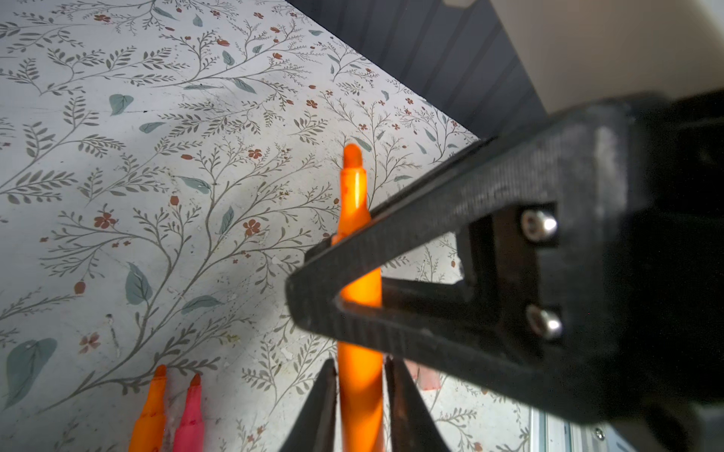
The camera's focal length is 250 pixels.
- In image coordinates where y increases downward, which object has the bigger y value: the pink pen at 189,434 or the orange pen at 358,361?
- The pink pen
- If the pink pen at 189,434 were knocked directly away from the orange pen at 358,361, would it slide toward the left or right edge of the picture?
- Left
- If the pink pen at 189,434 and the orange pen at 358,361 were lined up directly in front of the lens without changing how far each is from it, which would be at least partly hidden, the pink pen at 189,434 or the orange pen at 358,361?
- The pink pen
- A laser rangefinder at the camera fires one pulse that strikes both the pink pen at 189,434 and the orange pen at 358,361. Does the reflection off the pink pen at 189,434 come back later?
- Yes
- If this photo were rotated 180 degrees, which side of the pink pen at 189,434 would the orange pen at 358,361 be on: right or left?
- Left
